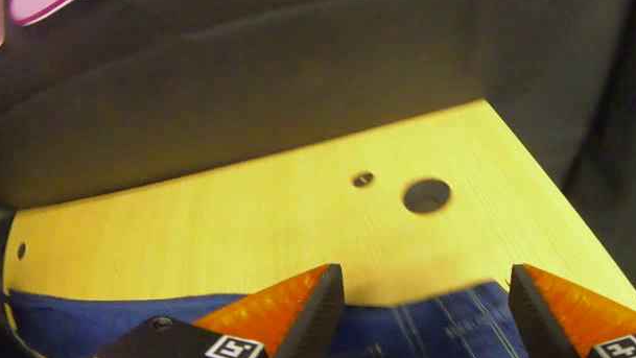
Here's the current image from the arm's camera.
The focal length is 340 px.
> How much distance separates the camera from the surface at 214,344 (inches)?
Its depth is about 3.4 in.
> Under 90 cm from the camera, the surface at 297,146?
Yes
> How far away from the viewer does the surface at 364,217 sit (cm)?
The surface at 364,217 sits about 33.8 cm away.
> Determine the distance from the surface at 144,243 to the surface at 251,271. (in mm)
About 170 mm, straight-line.
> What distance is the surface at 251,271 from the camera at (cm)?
The camera is 33.0 cm from the surface at 251,271.
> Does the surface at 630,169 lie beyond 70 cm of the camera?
No
